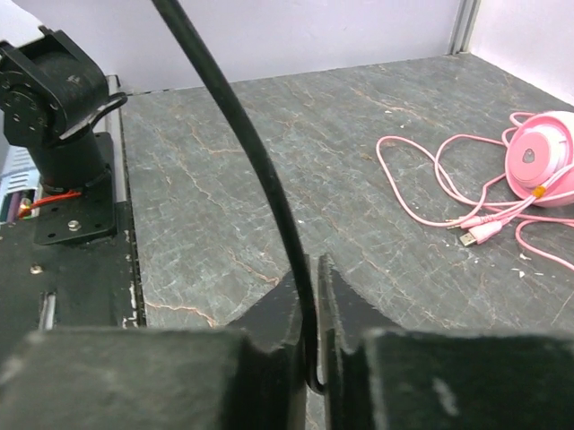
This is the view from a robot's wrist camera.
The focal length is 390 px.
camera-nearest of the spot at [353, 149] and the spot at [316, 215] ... the spot at [316, 215]
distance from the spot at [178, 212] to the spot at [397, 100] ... 40.5 cm
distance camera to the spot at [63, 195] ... 41.1 cm
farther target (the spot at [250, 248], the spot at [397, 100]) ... the spot at [397, 100]
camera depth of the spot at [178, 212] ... 42.2 cm
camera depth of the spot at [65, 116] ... 34.9 cm
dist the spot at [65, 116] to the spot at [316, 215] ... 24.8 cm
